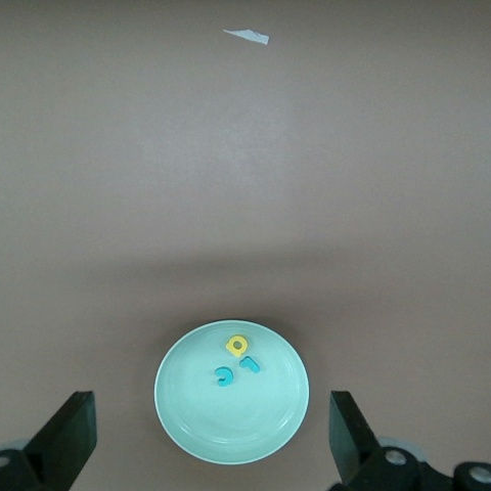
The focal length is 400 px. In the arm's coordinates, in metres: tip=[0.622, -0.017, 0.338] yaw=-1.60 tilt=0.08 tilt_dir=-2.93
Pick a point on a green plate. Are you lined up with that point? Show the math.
Green plate: at (231, 423)
Where the gripper would land: (225, 254)
Error right in the picture: about 0.002 m
Error up in the picture: about -0.231 m
Picture right, in the arm's axes = (cos(yaw), sin(yaw)) = (cos(-1.60), sin(-1.60)) = (-0.029, -1.000)
Picture up, in the arm's axes = (-sin(yaw), cos(yaw)) = (1.000, -0.029)
Move = error right * picture right + error up * picture up = 0.002 * (-0.029, -1.000) + (-0.231) * (1.000, -0.029) = (-0.231, 0.005) m
New position = tip + move = (0.622, -0.017) + (-0.231, 0.005) = (0.391, -0.012) m
Length of the move = sqrt((-0.231)^2 + 0.005^2) = 0.231 m
Lined up (within 0.02 m)? 0.231 >= 0.02, so no
